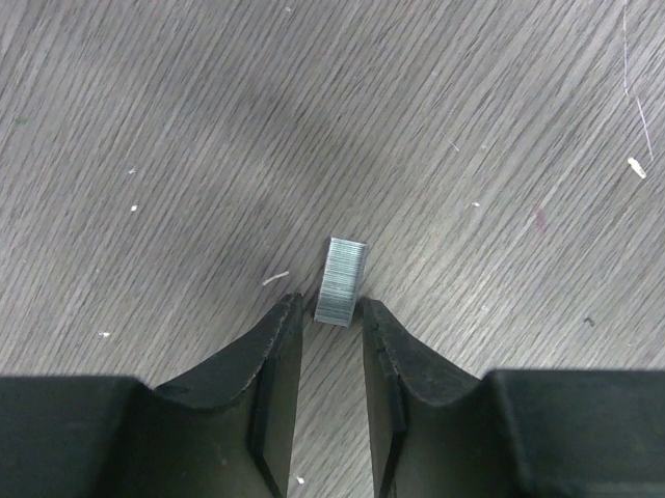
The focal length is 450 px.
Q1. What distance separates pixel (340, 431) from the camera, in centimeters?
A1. ~16.0cm.

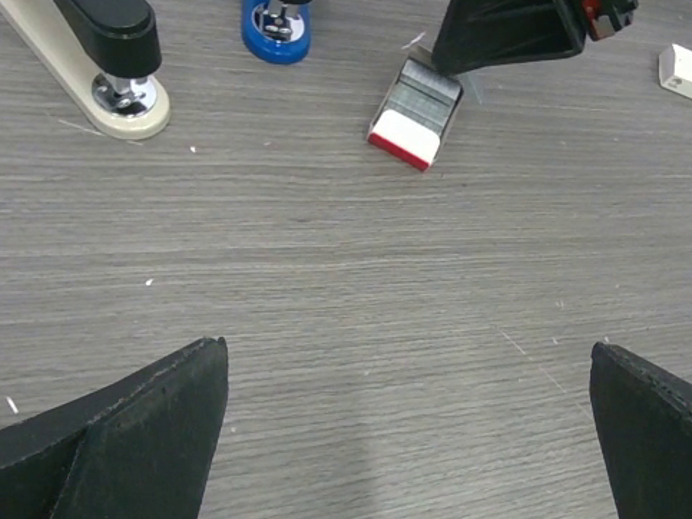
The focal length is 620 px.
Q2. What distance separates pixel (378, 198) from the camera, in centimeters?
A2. ~32.9cm.

